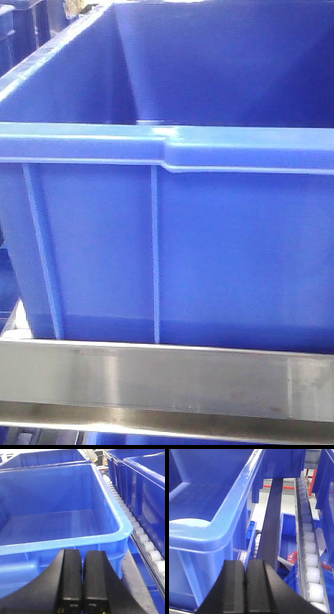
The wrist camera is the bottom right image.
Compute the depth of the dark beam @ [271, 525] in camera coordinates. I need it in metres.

0.395 m

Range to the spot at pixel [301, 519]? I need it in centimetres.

47.2 cm

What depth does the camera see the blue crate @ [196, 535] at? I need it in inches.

5.5 in

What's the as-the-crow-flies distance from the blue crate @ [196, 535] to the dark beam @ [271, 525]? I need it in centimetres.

27.2 cm

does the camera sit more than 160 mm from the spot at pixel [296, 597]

No

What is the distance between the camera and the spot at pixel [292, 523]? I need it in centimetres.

115.5 cm

